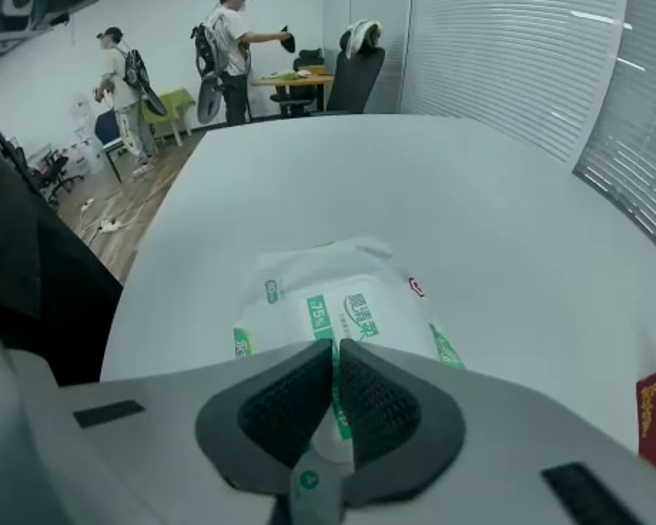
Point (455, 90) has a depth from the camera of twenty-eight inches.
Measured from the camera, point (210, 270) is eight inches away.
In camera coordinates, point (455, 327) has a depth of six inches.
In this image, the depth of point (449, 169) is roughly thirteen inches.
